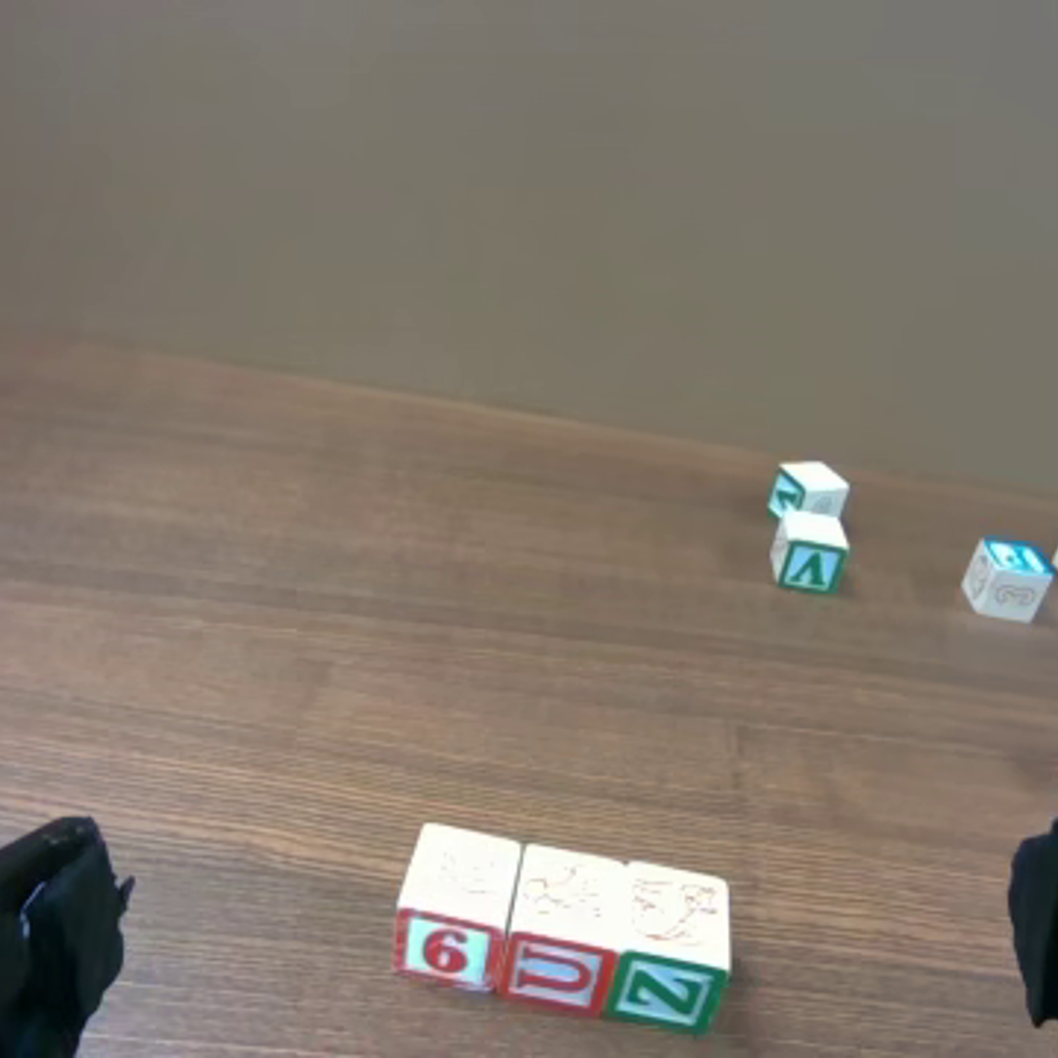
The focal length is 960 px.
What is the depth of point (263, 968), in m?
0.262
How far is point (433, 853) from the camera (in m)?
0.268
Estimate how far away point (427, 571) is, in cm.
44.1
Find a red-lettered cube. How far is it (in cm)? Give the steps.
Position in the image: (574, 891)
Edges: (513, 921), (620, 941)
Size in the image = √((620 − 513)² + (941 − 921)²) = 109 px
True size ≈ 2.9 cm
Distance from the camera = focal length × true size ÷ size in the image = 960 × 2.9 ÷ 109 = 25.5 cm
